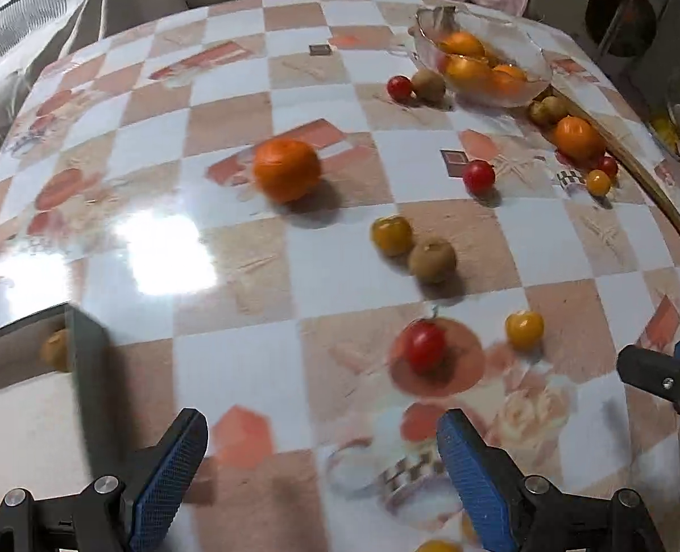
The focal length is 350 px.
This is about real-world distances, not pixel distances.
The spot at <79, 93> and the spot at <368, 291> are 14.8 inches apart.
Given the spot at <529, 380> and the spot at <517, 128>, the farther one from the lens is the spot at <517, 128>.
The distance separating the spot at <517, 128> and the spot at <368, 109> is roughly 5.0 inches.
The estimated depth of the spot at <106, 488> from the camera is 2.3 inches.
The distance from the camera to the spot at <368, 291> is 7.1 inches.
